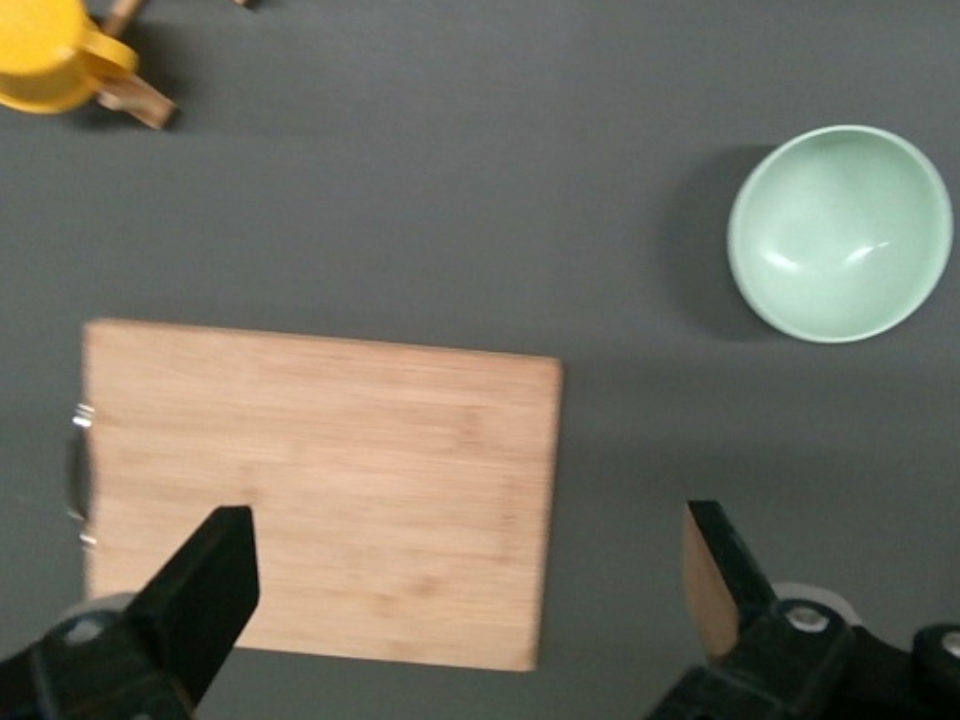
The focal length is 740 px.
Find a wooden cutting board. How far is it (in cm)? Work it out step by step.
Pixel: (392, 465)
Endpoints: (92, 475), (548, 515)
Size in pixels = √((548 - 92)² + (515 - 475)²) = 458 px
Real size ≈ 33.1 cm
Distance from the camera = focal length × real size / size in pixels = 740 × 33.1 / 458 = 53.5 cm
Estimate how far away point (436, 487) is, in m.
0.52
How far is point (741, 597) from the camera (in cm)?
11.5
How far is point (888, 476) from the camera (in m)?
0.53
